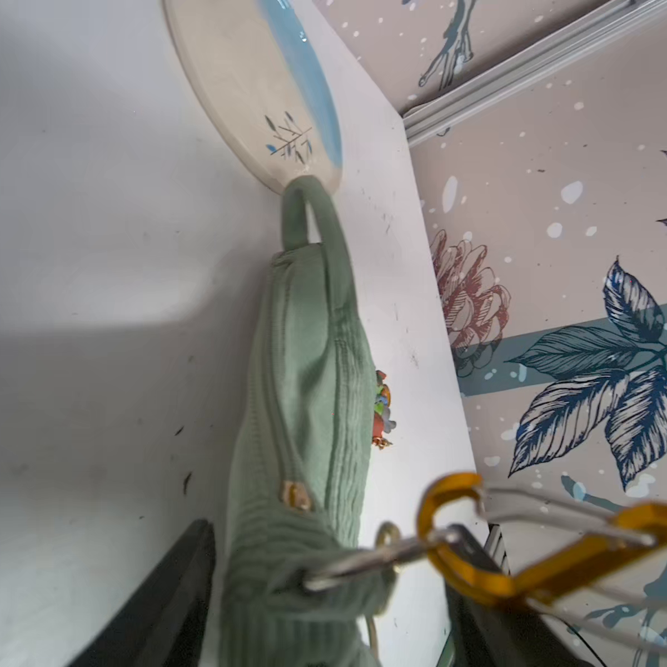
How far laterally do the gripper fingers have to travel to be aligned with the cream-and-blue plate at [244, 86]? left by 6.7 cm
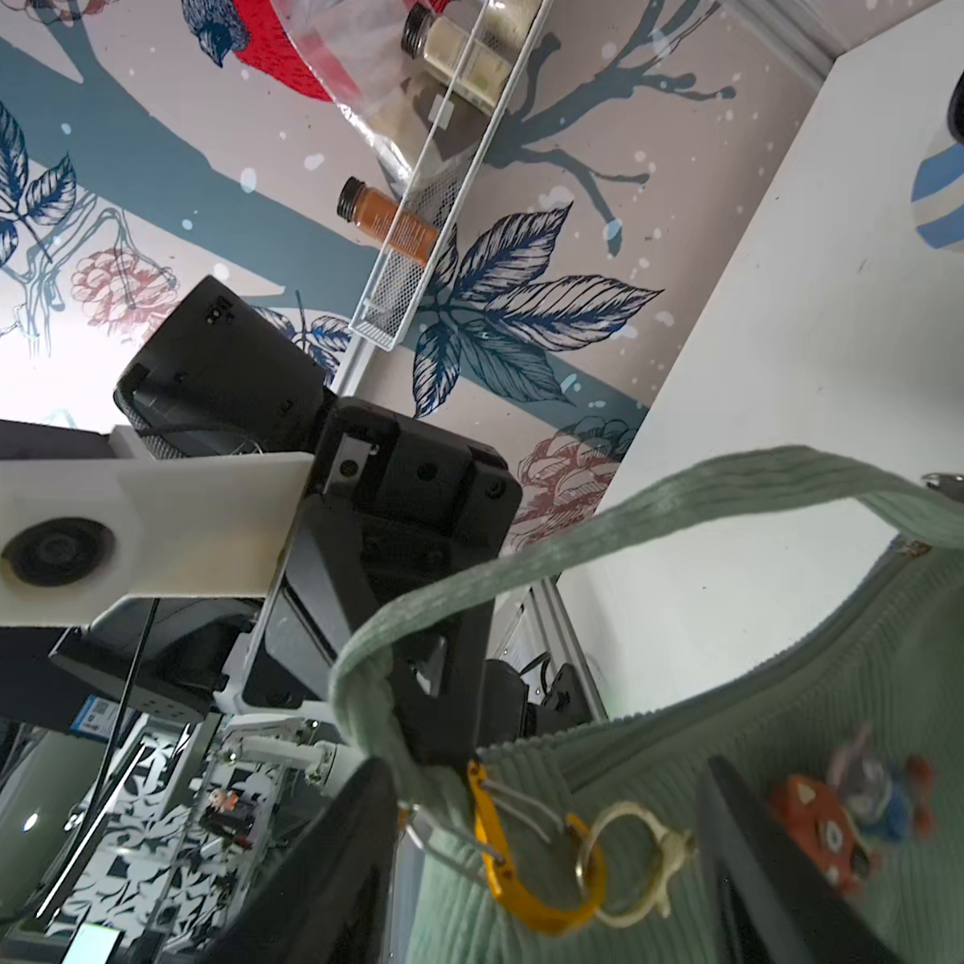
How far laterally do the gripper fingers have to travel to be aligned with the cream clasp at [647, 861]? right by 2.3 cm
